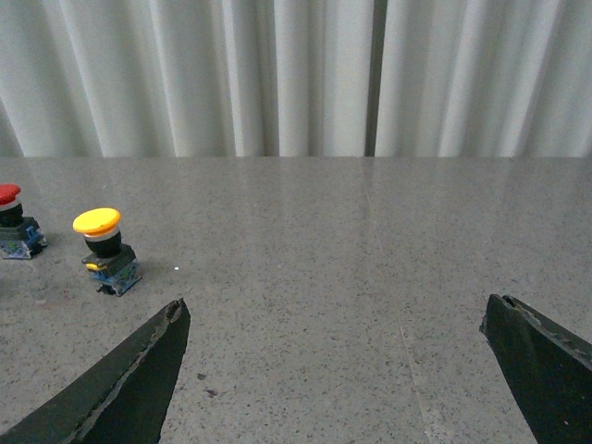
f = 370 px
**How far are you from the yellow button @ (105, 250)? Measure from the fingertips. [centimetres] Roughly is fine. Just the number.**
29

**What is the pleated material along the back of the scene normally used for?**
A curtain like that is normally used to cover or screen off an area.

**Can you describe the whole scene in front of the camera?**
A grey speckled surface stretches back to a pale, pleated curtain. On the left stand two small dark devices, one with a yellow round top and one with a red round top. Two dark gripper fingers reach in from the lower left and right.

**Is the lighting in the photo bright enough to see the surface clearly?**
Yes, it is evenly lit.

